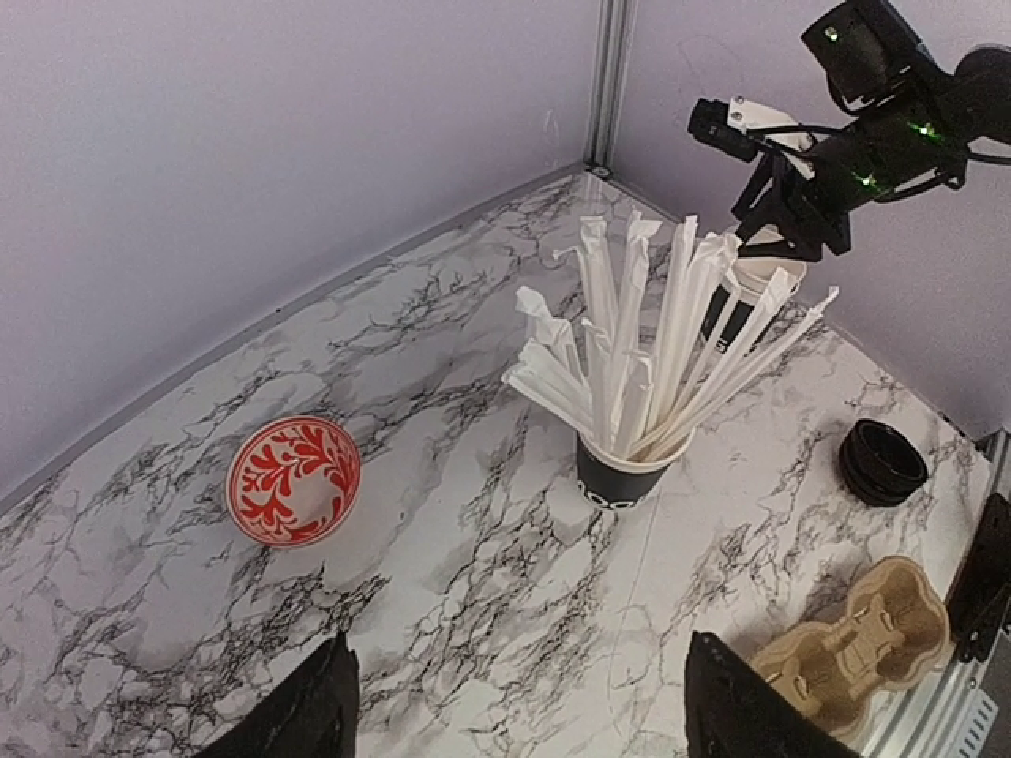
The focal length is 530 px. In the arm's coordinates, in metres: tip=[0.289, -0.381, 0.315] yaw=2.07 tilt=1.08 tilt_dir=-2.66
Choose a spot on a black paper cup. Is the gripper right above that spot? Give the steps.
Black paper cup: pixel (616, 485)
Going straight down, the gripper lands at: (506, 721)
Gap right in the image ≈ 0.080 m
Gap up in the image ≈ 0.161 m
Image right, in the arm's axes = (cos(yaw), sin(yaw)) = (cos(2.07), sin(2.07)) = (-0.479, 0.878)
Image up, in the arm's axes = (-sin(yaw), cos(yaw)) = (-0.878, -0.479)
Move = gap right × image right + gap up × image up = 0.080 × (-0.479, 0.878) + 0.161 × (-0.878, -0.479) = (-0.180, -0.007) m
New position = tip + move = (0.289, -0.381) + (-0.180, -0.007) = (0.109, -0.388) m
Distance to move = √((-0.180)² + (-0.007)²) = 0.180 m
Lined up (within 0.02 m)? 0.180 ≥ 0.02, so no
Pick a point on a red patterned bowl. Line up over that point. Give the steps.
Red patterned bowl: pixel (296, 472)
Going straight down, the gripper lands at: (506, 721)
Gap right in the image ≈ -0.182 m
Gap up in the image ≈ 0.192 m
Image right, in the arm's axes = (cos(yaw), sin(yaw)) = (cos(2.07), sin(2.07)) = (-0.479, 0.878)
Image up, in the arm's axes = (-sin(yaw), cos(yaw)) = (-0.878, -0.479)
Move = gap right × image right + gap up × image up = -0.182 × (-0.479, 0.878) + 0.192 × (-0.878, -0.479) = (-0.081, -0.252) m
New position = tip + move = (0.289, -0.381) + (-0.081, -0.252) = (0.208, -0.633) m
Distance to move = √((-0.081)² + (-0.252)²) = 0.265 m
Lined up before moving (within 0.02 m)? 0.265 ≥ 0.02, so no
